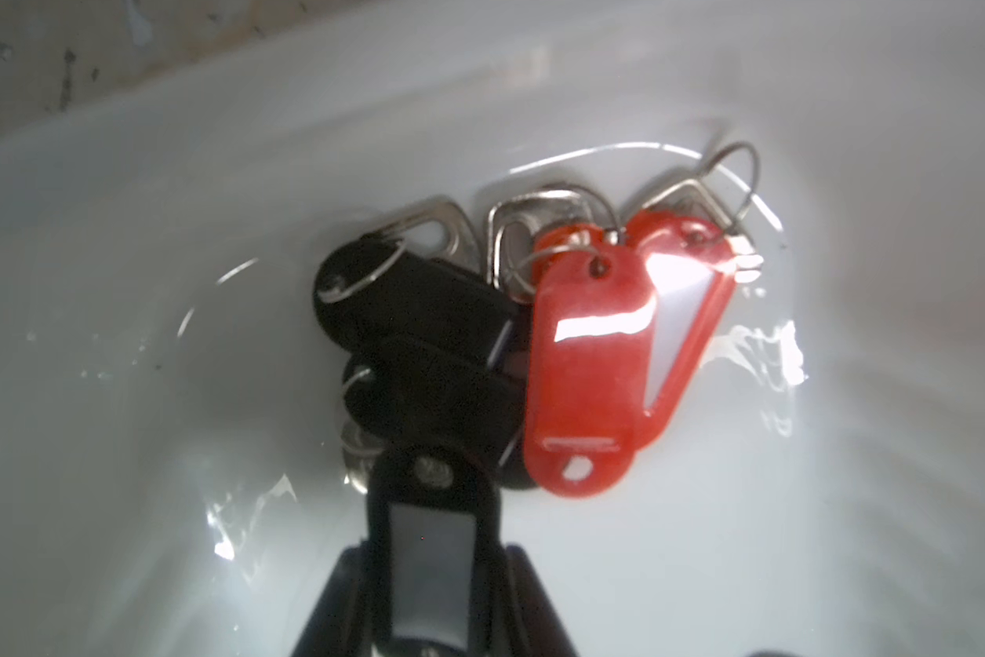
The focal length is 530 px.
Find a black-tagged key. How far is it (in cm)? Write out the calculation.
Pixel: (383, 292)
Endpoints: (317, 276), (508, 343)
Size in pixels = sqrt((508 - 317)^2 + (343 - 276)^2) = 202 px
True size: about 3.8 cm
Distance = focal length * true size / size in pixels = 530 * 3.8 / 202 = 10.0 cm
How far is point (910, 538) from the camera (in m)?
0.111
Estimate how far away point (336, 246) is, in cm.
10.2
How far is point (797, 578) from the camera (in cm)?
11.6
